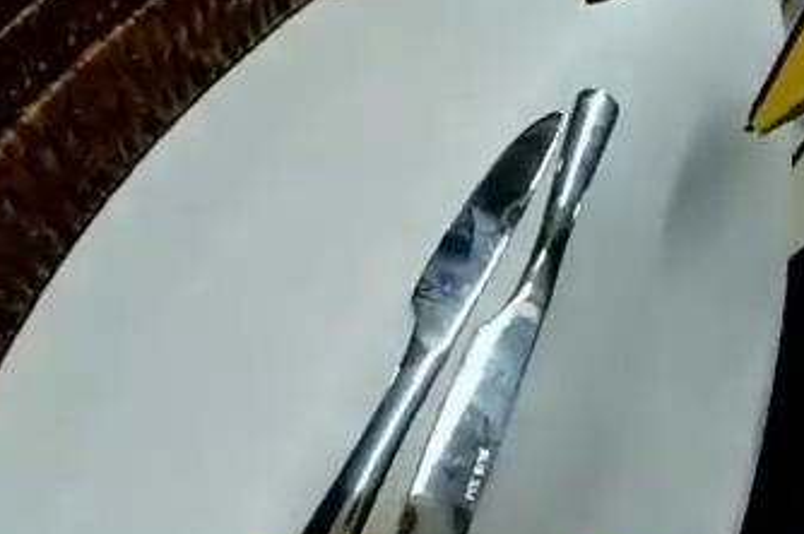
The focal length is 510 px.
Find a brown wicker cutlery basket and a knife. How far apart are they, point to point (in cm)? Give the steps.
Brown wicker cutlery basket: pixel (128, 30), depth ≈ 12.1 cm
Knife: pixel (458, 460), depth ≈ 13.4 cm
Difference in the image plane ≈ 17.0 cm
Depth difference = 13.4 - 12.1 = 1.3 cm
Total distance = √(difference in the image plane² + depth difference²) = √(17.0² + 1.3²) = 17.0 cm
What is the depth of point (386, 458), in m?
0.131
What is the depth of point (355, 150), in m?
0.172
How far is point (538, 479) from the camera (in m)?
0.135
